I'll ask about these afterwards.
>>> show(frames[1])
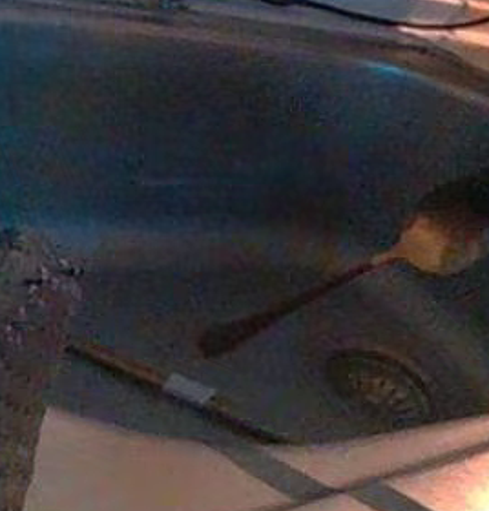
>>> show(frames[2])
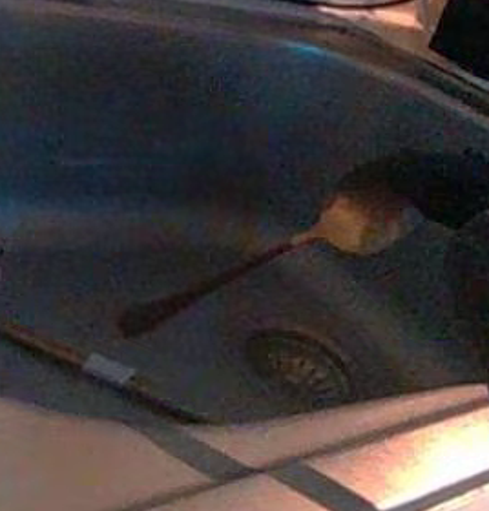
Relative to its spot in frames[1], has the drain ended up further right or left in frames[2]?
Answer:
left
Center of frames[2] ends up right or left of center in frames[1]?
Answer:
right
